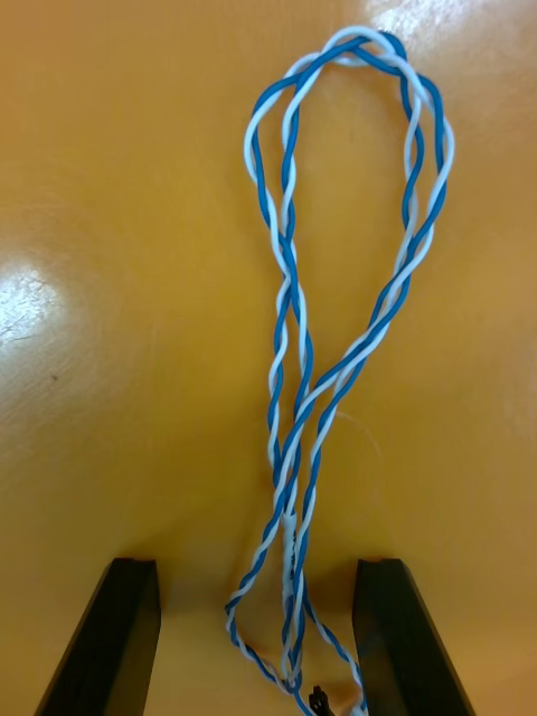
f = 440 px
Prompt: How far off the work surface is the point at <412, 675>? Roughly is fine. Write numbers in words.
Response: Three centimetres

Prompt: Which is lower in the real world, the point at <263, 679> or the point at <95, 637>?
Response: The point at <263, 679>

